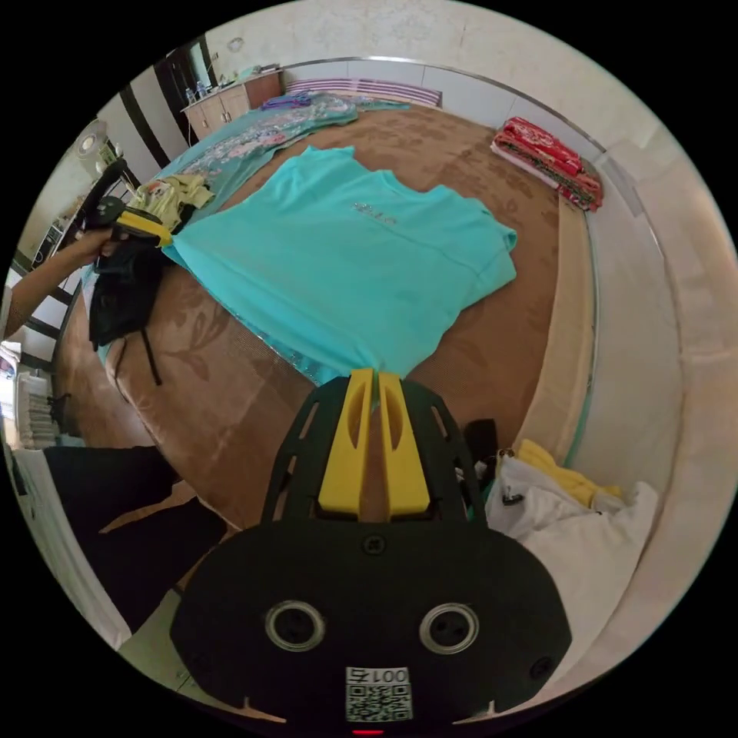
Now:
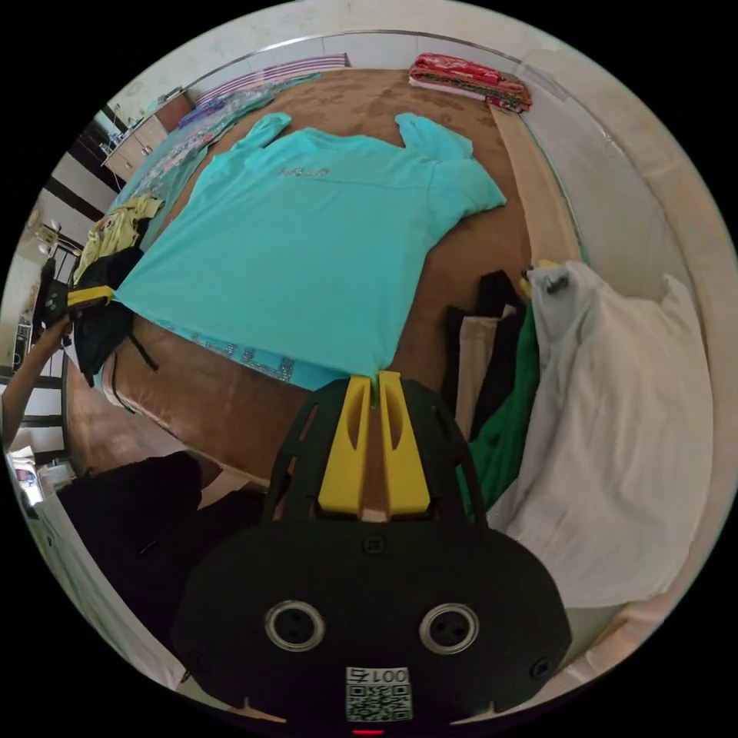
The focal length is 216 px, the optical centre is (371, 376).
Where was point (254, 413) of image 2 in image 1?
[241, 473]
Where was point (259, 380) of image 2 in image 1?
[253, 448]
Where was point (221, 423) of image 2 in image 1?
[210, 468]
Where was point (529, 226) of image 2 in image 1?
[545, 364]
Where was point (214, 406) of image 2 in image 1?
[207, 450]
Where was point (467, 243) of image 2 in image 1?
[479, 377]
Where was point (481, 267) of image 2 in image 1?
[483, 405]
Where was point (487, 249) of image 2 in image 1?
[495, 387]
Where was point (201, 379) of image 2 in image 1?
[199, 420]
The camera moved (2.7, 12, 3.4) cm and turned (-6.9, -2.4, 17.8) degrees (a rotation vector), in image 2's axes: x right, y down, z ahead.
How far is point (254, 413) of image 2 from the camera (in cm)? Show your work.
Same point in image 1: (241, 473)
Lens distortion: too large to triangulate
Depth by eye: about 28.5 cm
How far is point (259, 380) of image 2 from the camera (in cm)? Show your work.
Same point in image 1: (253, 448)
Lens distortion: too large to triangulate
Depth by eye: about 29.0 cm
